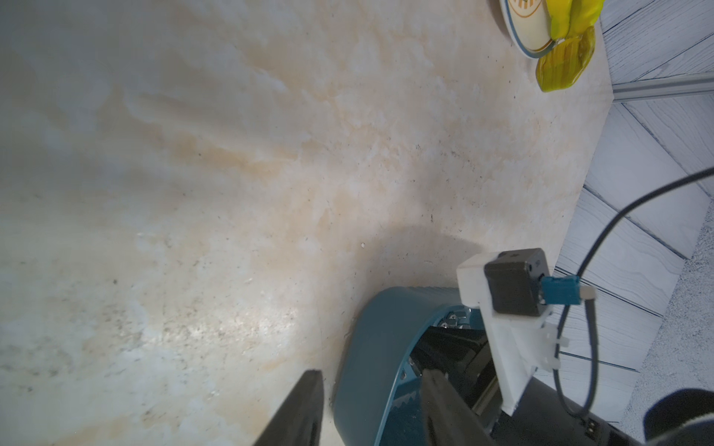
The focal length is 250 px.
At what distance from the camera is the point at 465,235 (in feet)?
1.01

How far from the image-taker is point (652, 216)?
56.8 centimetres

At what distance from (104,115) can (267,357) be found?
152 mm

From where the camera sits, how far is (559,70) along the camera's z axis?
0.27 meters

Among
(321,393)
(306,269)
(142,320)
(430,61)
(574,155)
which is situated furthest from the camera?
(574,155)

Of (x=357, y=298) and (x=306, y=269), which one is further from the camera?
(x=357, y=298)

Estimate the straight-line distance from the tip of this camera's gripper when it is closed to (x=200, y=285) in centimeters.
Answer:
10.1

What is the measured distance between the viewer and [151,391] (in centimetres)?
13.5

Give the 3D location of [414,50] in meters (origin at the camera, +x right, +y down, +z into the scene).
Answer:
(0.039, -0.129, 0.188)

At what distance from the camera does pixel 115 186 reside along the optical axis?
10.7cm

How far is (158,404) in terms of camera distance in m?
0.14

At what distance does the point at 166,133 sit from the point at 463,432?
0.15 meters

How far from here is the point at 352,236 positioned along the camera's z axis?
0.20 m

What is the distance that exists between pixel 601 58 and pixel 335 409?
701 mm

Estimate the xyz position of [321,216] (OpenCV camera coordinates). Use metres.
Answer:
(-0.029, -0.010, 0.174)

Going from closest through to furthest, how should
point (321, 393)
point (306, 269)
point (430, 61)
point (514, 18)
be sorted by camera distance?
point (321, 393)
point (306, 269)
point (430, 61)
point (514, 18)

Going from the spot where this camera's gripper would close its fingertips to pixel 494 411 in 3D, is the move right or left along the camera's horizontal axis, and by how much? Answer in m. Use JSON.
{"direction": "right", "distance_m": 0.082}

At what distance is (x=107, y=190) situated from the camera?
0.11 meters

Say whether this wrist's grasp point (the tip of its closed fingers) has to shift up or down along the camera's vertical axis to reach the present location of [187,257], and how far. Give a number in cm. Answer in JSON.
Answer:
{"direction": "up", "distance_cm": 3.8}

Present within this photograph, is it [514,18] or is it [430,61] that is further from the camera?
[514,18]

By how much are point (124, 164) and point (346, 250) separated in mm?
133

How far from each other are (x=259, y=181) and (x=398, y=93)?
121 mm

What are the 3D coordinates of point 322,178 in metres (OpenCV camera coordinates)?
(-0.027, -0.034, 0.167)

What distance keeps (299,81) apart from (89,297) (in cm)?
14.1

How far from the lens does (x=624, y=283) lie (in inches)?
23.19

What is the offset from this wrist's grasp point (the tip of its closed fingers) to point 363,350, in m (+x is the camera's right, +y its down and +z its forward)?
(0.000, 0.037, 0.102)

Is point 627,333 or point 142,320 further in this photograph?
point 627,333
